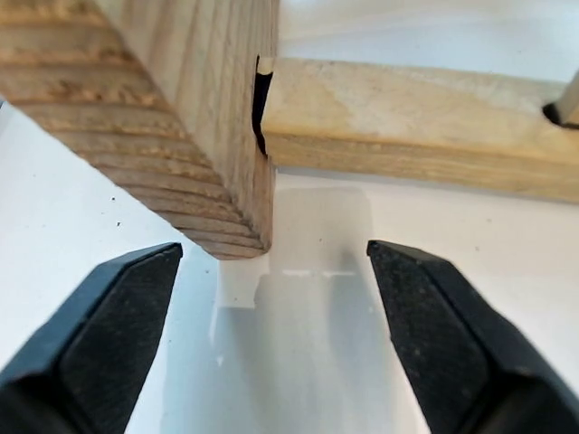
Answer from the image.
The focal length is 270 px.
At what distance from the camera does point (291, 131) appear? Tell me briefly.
From the viewpoint of this photo, point (291, 131) is 8.7 centimeters away.
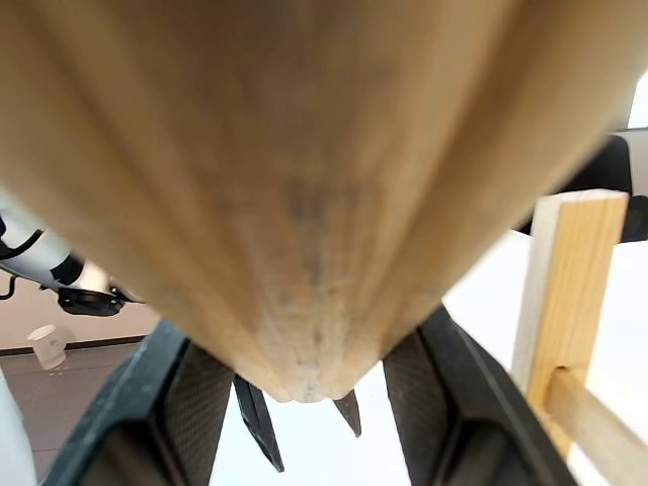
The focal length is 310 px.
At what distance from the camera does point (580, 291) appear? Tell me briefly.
From the viewpoint of this photo, point (580, 291) is 15.7 centimeters away.
